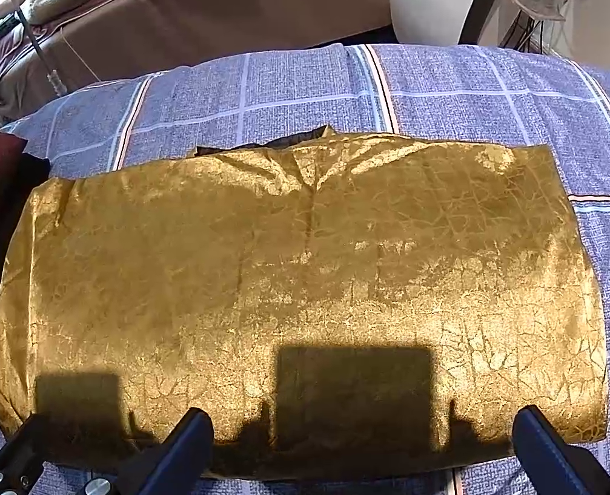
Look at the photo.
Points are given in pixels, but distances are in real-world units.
Prompt: I'm wondering how far the spot at (x=186, y=268) is from the spot at (x=275, y=337). Tell me briefly.
Response: About 8.5 cm.

Prompt: How far back from the lens is the spot at (x=242, y=249)? Tell me briefly.
Response: About 25.2 cm from the camera.

Prompt: Compared with the spot at (x=344, y=494), is the spot at (x=407, y=13) closer to the camera?
Response: no

Prompt: Which is further into the scene, the spot at (x=186, y=268) or the spot at (x=65, y=219)? Tell me briefly.
Response: Probably the spot at (x=65, y=219).

Prompt: The spot at (x=275, y=337) — depth? Tell me briefly.
Response: Close to 21.2 cm.

Prompt: Please report the distance between the lens and the spot at (x=464, y=242). Tell me briefly.
Response: 22.9 cm from the camera.

